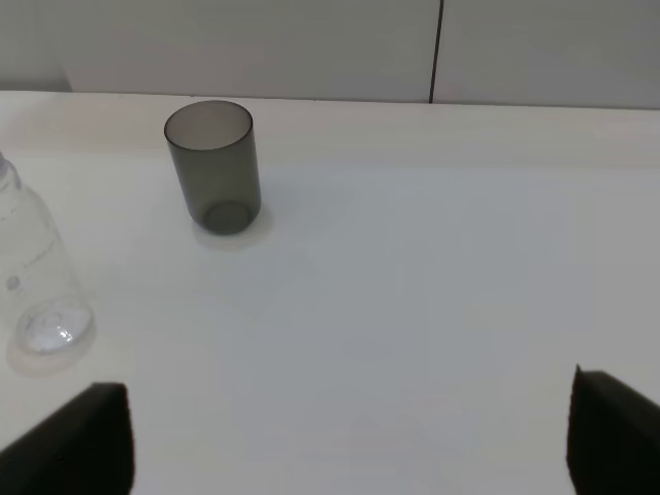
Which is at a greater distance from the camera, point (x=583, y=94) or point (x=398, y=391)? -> point (x=583, y=94)
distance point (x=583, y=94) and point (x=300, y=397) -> roughly 0.432 meters
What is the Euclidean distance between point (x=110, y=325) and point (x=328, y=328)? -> roughly 0.157 meters
